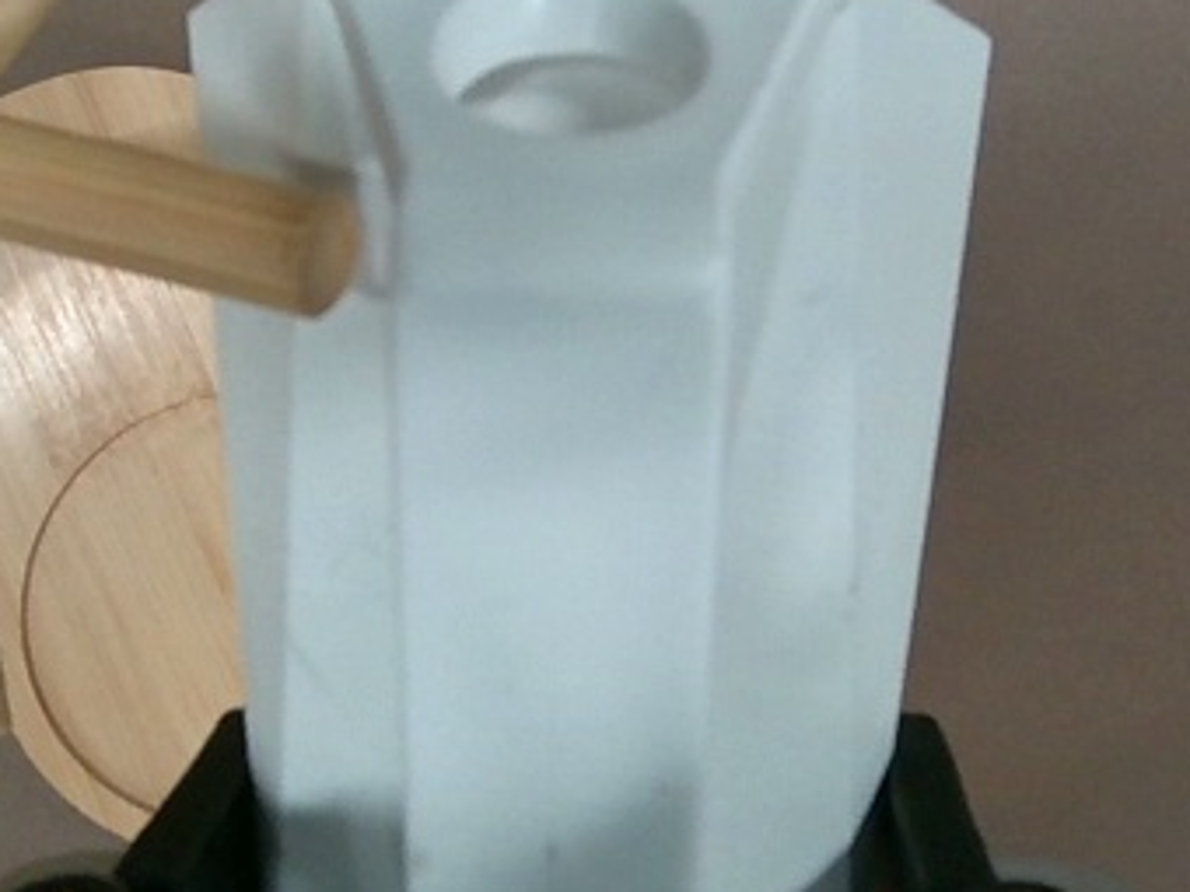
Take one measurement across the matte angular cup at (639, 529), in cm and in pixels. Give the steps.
Actual span ≈ 6.1 cm
Edge pixels: (236, 529), (925, 529)
Apparent span = 925 − 236 = 689 px
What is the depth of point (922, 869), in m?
0.123
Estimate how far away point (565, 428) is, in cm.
10.2
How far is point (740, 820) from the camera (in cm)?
11.8
